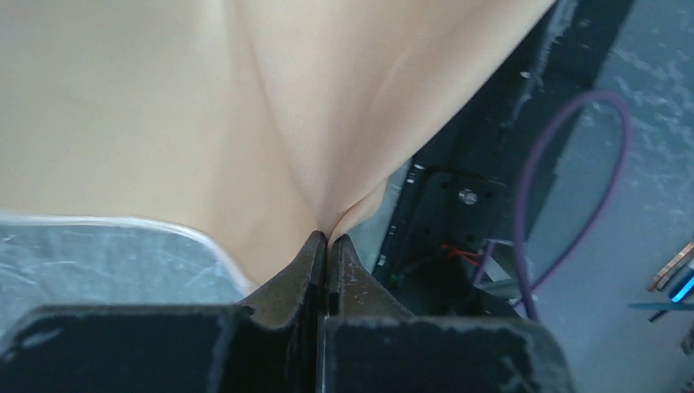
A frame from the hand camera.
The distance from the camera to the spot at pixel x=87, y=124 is 24.2 centimetres.
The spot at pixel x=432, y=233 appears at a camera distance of 31.2 centimetres.
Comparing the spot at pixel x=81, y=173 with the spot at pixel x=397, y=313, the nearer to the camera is the spot at pixel x=397, y=313.
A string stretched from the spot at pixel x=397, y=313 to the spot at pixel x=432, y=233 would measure 24.4 centimetres.
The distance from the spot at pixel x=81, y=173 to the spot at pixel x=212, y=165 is 8.5 centimetres.
